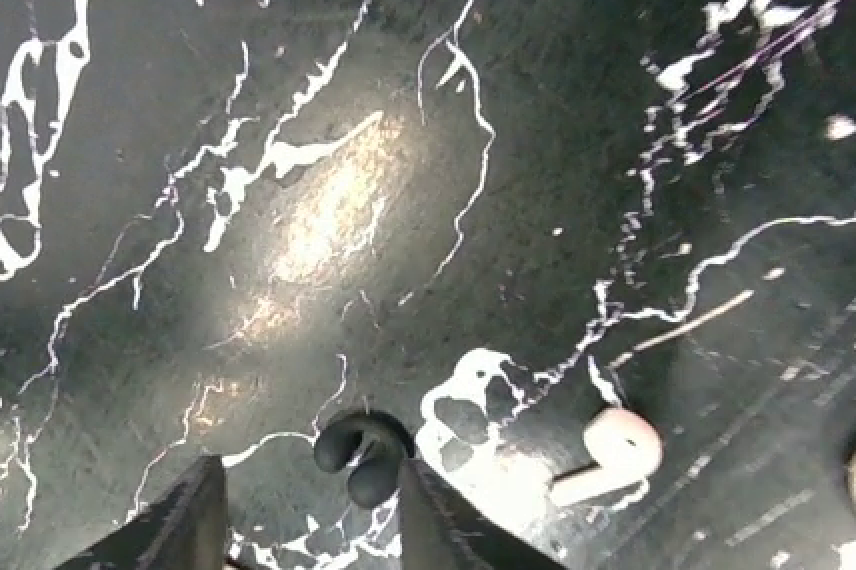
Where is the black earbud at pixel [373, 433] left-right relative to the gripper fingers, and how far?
right by 1.8 cm
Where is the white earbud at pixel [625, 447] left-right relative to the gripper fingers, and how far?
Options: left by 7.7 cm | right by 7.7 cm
right by 7.7 cm
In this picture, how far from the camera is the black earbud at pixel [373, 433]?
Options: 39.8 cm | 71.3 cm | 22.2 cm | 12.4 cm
22.2 cm
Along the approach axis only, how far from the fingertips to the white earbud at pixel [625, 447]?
2.6 cm
